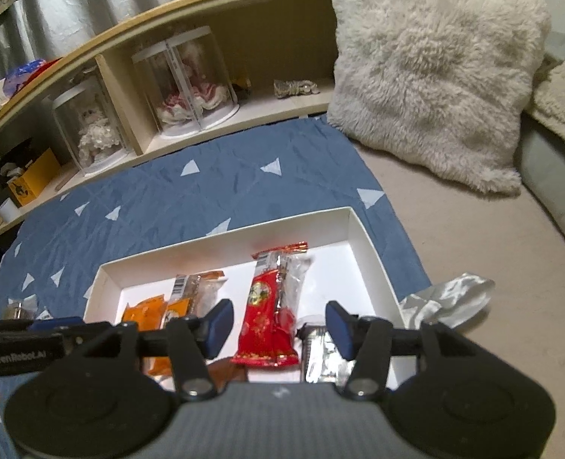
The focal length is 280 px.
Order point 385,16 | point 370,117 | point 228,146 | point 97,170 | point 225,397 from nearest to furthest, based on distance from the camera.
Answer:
point 225,397
point 385,16
point 370,117
point 228,146
point 97,170

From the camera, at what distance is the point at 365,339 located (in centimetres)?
7.9

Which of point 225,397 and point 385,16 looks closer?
point 225,397

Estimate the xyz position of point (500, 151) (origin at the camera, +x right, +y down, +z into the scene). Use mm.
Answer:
(328, -122, 317)

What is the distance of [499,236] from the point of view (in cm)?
30.7

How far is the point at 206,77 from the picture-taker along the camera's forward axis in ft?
1.75

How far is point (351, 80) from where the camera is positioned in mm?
407

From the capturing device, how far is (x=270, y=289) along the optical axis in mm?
266

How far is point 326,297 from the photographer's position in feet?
0.94

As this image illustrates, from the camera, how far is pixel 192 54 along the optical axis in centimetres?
47.7

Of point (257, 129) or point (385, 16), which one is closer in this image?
point (385, 16)

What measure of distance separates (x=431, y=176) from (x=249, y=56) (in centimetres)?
58.7

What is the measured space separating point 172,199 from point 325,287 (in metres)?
0.29

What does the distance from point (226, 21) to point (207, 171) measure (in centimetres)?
47.9

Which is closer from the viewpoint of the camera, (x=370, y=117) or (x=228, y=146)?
(x=370, y=117)

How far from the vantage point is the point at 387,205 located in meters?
0.35

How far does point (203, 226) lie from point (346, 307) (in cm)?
22.5

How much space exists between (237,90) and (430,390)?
74.9 cm

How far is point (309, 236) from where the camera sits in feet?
1.06

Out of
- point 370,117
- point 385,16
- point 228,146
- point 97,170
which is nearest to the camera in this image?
point 385,16

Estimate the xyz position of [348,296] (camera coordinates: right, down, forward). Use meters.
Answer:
(0.069, 0.070, 0.281)

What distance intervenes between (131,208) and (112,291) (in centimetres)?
17.6

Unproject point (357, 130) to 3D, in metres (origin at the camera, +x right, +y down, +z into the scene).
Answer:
(0.126, -0.167, 0.444)
